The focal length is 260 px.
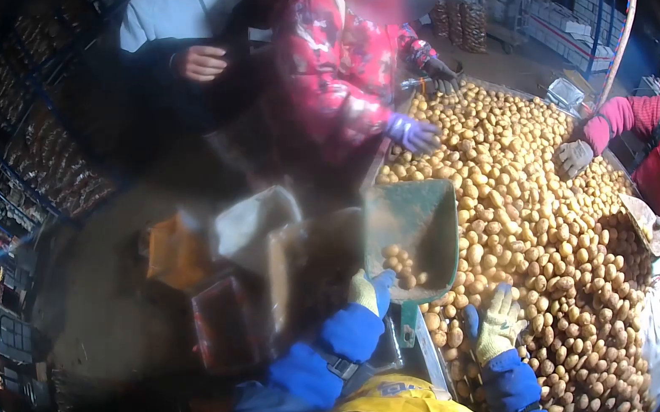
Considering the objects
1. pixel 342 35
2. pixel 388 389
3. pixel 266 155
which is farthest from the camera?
pixel 266 155

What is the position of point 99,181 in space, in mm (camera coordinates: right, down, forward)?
(-2536, -281, 1999)

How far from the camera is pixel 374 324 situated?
1.328ft

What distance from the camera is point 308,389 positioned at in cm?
30.8

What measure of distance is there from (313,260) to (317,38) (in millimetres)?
576

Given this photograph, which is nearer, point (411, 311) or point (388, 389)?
point (388, 389)

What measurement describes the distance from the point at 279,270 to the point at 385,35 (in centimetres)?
72.3

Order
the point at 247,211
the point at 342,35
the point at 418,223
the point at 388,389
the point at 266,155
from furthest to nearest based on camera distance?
1. the point at 266,155
2. the point at 247,211
3. the point at 342,35
4. the point at 418,223
5. the point at 388,389

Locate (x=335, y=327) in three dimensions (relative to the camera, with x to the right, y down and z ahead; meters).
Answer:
(0.010, 0.193, 0.379)

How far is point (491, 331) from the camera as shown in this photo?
37.5 cm

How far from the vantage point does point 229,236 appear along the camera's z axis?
0.834m

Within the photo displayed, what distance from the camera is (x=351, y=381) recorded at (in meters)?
0.364

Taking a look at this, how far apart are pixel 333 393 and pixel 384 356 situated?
0.161 meters

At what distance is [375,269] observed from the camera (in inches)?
19.78

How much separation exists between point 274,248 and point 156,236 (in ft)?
2.418

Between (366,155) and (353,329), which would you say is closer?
(353,329)

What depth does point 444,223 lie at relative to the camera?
468mm

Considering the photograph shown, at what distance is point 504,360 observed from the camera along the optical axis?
1.030ft

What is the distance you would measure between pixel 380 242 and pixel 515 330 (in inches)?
13.86

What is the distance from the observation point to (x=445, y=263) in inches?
17.38

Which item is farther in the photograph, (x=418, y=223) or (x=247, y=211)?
(x=247, y=211)

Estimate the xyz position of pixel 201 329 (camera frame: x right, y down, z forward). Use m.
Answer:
(-0.410, 0.399, 0.688)

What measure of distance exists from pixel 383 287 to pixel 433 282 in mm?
106
